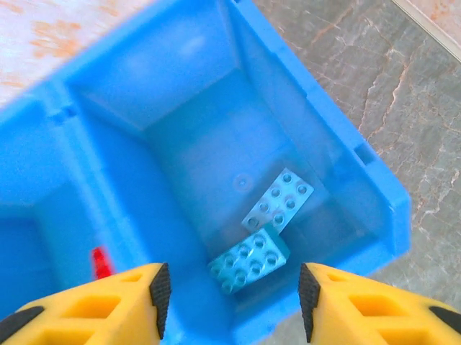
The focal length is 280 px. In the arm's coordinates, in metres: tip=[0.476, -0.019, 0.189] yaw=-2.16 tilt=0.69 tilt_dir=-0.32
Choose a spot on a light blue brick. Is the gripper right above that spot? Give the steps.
Light blue brick: pixel (263, 251)
Going straight down, the gripper lands at: (270, 249)
Offset right in the picture ≈ -0.006 m
Offset up in the picture ≈ -0.002 m
Picture right, in the arm's axes = (cos(yaw), sin(yaw)) = (cos(-2.16), sin(-2.16)) = (-0.556, -0.831)
Picture up, in the arm's axes = (-sin(yaw), cos(yaw)) = (0.831, -0.556)
Move = offset right × picture right + offset up × picture up = -0.006 × (-0.556, -0.831) + (-0.002) × (0.831, -0.556) = (0.002, 0.006) m
New position = tip + move = (0.476, -0.019) + (0.002, 0.006) = (0.478, -0.013) m
Length of the move = √(0.002² + 0.006²) = 0.006 m
Lined up (within 0.02 m)? 0.006 < 0.02, so yes
